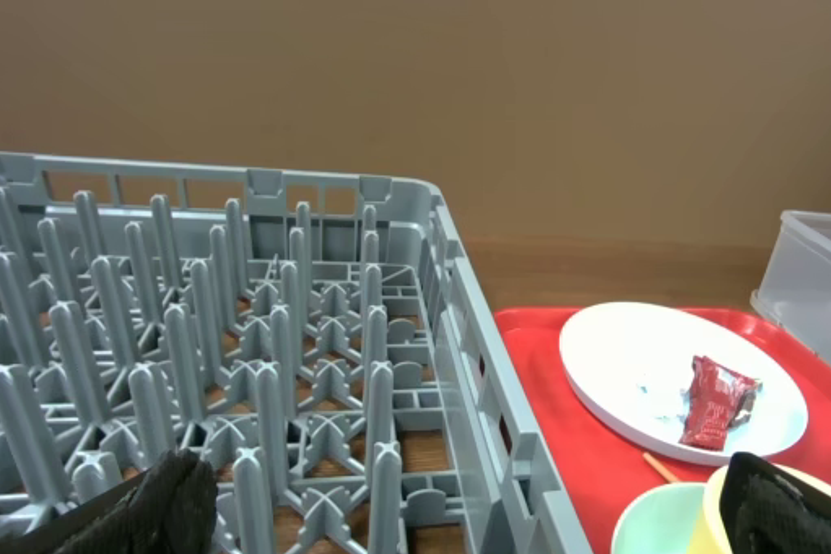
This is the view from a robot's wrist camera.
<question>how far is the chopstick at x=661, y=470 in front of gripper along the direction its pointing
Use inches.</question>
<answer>Roughly 7.0in ahead of the tips.</answer>
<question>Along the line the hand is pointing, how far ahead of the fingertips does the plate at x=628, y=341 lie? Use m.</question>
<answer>Roughly 0.320m.</answer>
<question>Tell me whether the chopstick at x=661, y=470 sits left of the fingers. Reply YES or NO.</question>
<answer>NO</answer>
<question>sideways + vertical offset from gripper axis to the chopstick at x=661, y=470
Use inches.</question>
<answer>You'd move 4.8in to the right and 6.9in down.</answer>
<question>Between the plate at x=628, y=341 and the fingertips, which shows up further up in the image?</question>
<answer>The plate at x=628, y=341 is further up in the image.</answer>
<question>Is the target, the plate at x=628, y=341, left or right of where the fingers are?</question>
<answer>My answer: right.</answer>
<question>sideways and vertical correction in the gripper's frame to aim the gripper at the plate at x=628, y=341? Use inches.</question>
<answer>The gripper should go 5.4in to the right and 6.5in down.</answer>
